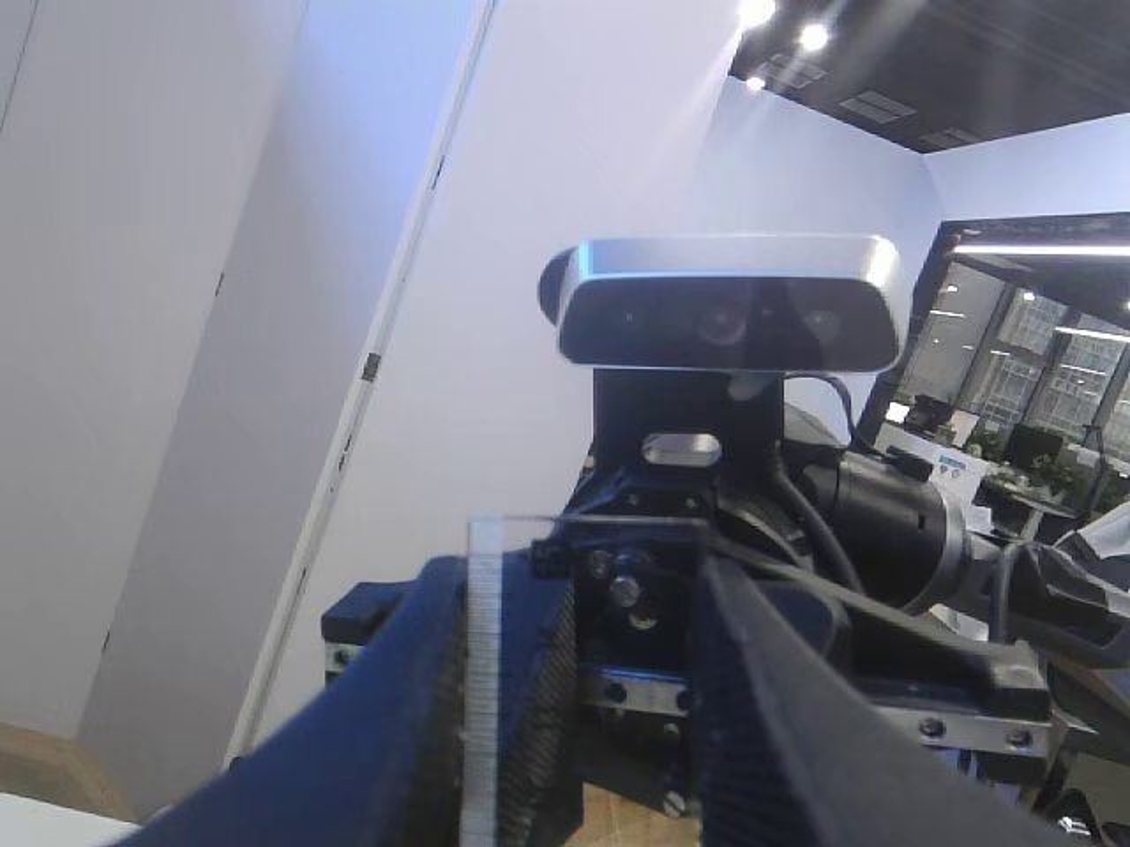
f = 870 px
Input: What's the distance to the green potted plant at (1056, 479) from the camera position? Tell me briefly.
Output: Approximately 4.447m.
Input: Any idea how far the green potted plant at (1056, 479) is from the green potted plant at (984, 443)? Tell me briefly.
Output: Somewhere around 0.371m.
